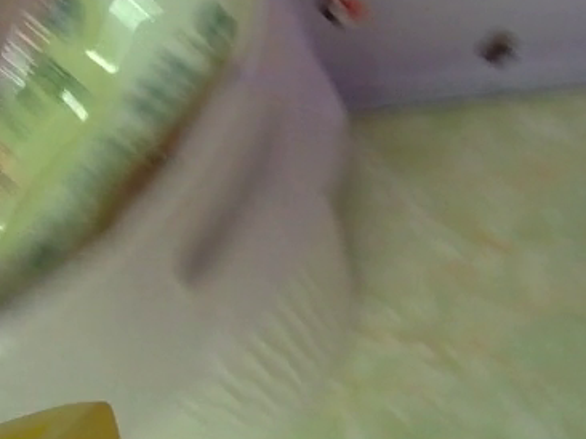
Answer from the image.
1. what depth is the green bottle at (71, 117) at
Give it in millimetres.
approx. 233 millimetres
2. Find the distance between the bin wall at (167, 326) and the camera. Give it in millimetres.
approx. 215 millimetres
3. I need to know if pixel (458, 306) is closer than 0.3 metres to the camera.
nope
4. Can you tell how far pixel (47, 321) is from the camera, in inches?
approx. 7.8 inches
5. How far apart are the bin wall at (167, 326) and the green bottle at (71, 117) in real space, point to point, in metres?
approx. 0.084 metres
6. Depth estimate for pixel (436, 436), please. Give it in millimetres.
approx. 419 millimetres
